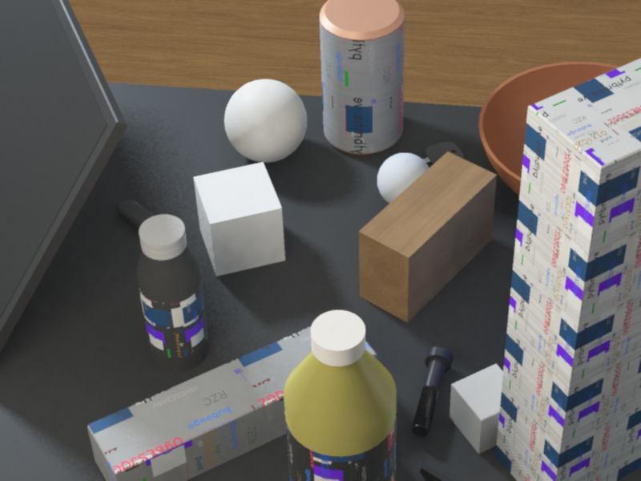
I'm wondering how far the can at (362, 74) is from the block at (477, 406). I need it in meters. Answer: Approximately 0.304m.
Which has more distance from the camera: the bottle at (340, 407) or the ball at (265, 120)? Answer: The more distant is the ball.
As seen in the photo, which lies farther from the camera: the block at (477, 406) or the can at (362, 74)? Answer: The can is more distant.
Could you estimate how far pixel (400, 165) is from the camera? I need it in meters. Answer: Estimated at 1.057m.
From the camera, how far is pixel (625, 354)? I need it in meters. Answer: About 0.794m.
